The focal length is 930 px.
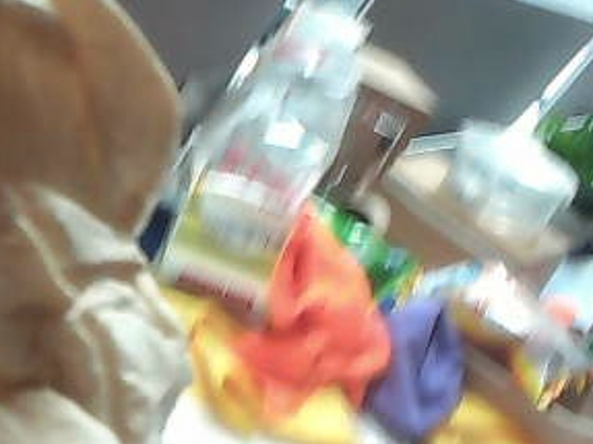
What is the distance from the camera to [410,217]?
3.802 ft

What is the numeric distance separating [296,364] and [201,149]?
21.3 centimetres

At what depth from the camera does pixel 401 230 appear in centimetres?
116.7

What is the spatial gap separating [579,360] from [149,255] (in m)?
0.438

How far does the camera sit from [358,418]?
0.880 m

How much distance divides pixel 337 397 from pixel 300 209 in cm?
17.2

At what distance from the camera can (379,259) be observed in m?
0.930

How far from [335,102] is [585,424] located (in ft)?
1.294

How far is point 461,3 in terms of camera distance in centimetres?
128.1

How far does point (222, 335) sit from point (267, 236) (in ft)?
0.307

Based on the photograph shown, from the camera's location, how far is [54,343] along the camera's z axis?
0.375 feet

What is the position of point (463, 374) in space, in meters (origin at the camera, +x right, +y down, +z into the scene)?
(0.162, 0.148, 0.948)

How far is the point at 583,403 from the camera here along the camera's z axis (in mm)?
971

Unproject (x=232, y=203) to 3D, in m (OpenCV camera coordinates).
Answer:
(-0.056, -0.016, 0.819)

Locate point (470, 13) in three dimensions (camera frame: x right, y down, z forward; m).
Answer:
(0.245, -0.295, 1.328)

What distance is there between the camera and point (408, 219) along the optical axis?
3.808 ft

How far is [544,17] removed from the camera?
162.2 centimetres

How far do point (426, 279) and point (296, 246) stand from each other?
20.3cm
